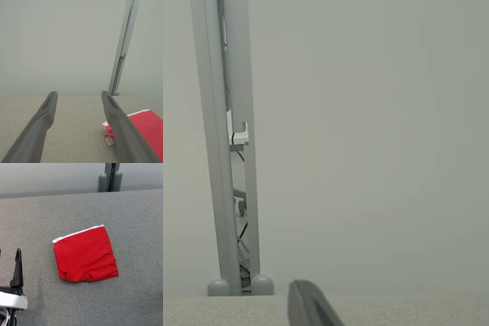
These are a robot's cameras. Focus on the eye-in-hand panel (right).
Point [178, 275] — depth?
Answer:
Looks like 70.4 centimetres.
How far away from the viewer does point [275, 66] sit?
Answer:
Somewhere near 66.4 centimetres.
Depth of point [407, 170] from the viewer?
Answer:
Somewhere near 72.0 centimetres.
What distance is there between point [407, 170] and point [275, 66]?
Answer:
~25.2 centimetres
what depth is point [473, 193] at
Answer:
Close to 74.1 centimetres.
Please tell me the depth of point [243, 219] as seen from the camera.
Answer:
Roughly 71.5 centimetres from the viewpoint.
